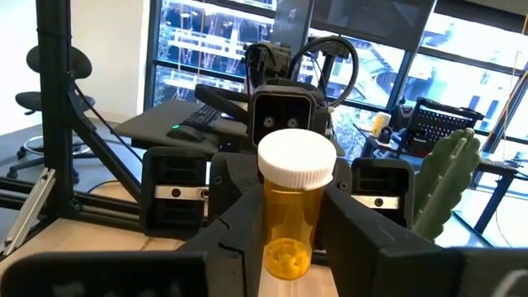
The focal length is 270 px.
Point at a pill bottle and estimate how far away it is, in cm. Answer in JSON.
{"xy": [298, 155], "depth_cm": 9.2}
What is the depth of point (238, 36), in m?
3.334
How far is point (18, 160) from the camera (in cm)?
207.0
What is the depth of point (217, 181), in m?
0.176
